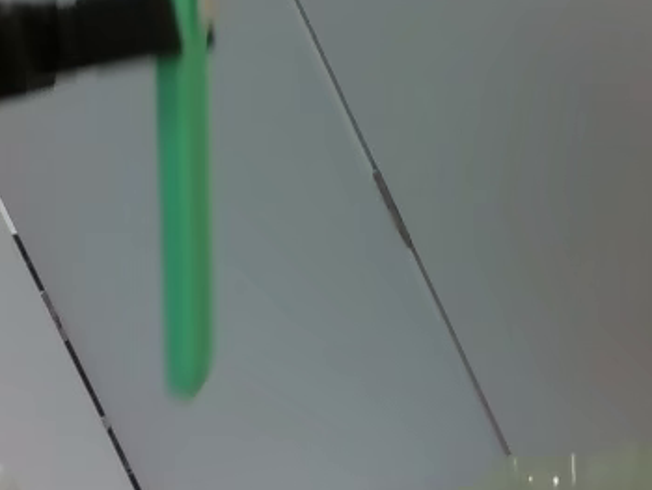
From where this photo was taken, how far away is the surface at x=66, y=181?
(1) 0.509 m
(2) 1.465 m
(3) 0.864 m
3
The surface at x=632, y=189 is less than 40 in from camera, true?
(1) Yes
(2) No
1
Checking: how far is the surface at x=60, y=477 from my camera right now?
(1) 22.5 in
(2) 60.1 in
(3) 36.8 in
3
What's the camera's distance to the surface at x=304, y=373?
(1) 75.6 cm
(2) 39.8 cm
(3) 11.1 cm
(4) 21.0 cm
1
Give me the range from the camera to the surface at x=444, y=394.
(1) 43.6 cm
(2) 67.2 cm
2
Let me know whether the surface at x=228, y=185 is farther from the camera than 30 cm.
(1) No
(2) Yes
2
